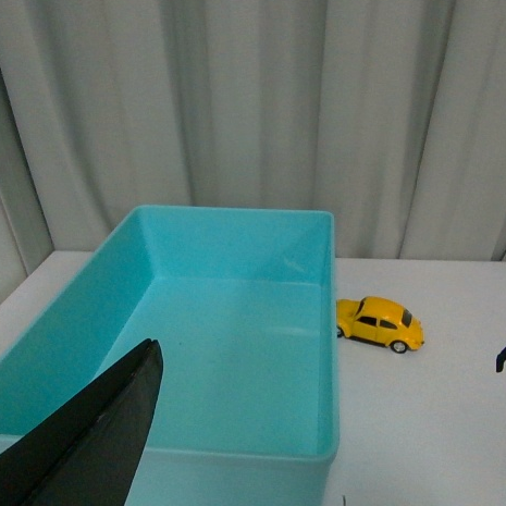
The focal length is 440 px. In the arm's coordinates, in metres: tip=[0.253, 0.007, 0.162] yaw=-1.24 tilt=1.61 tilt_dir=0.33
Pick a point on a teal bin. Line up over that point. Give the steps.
Teal bin: at (237, 212)
Where the gripper would land: below the picture
Error right in the picture: about -0.067 m
Error up in the picture: about 0.396 m
Picture right, in the arm's axes = (cos(yaw), sin(yaw)) = (cos(-1.24), sin(-1.24)) = (0.325, -0.946)
Picture up, in the arm's axes = (-sin(yaw), cos(yaw)) = (0.946, 0.325)
Move = error right * picture right + error up * picture up = -0.067 * (0.325, -0.946) + 0.396 * (0.946, 0.325) = (0.353, 0.192) m
Target = tip + move = (0.253, 0.007) + (0.353, 0.192) = (0.606, 0.199) m
Length of the move = sqrt(0.353^2 + 0.192^2) = 0.402 m
Lined up already (within 0.02 m)? 0.402 >= 0.02, so no
